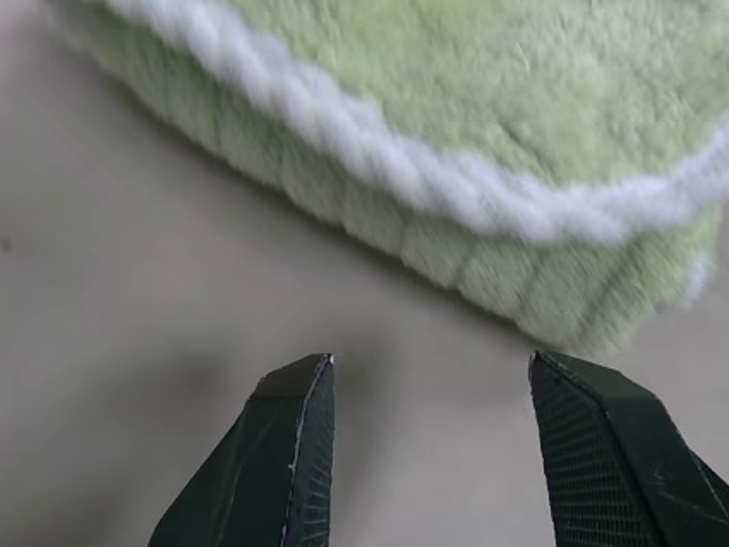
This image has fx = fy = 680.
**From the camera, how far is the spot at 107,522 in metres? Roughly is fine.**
0.10 m, roughly.

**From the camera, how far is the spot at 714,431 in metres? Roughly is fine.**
0.13 m, roughly.

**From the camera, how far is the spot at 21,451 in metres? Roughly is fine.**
0.11 m, roughly.

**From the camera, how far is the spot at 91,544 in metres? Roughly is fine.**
0.10 m, roughly.

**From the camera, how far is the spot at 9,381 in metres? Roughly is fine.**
0.11 m, roughly.

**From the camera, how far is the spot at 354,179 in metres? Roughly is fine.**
0.12 m, roughly.

